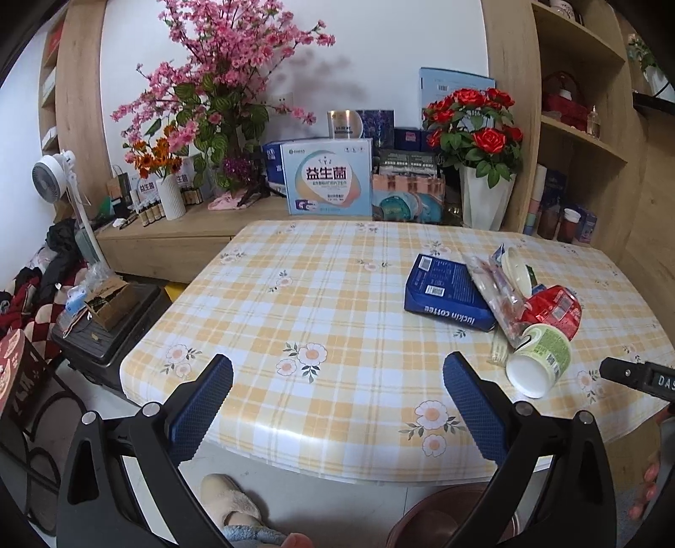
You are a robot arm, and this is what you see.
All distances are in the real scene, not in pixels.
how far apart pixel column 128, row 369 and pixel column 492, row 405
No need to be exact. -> 47 centimeters.
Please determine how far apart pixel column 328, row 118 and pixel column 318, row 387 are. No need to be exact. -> 79 centimeters.
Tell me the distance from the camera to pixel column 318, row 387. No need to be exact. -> 30 centimeters.
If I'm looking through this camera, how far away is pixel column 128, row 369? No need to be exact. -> 30 centimeters.
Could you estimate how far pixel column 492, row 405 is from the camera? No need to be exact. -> 7 centimeters.
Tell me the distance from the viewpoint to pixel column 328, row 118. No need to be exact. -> 73 centimeters.
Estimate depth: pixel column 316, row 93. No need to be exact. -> 82 centimeters.
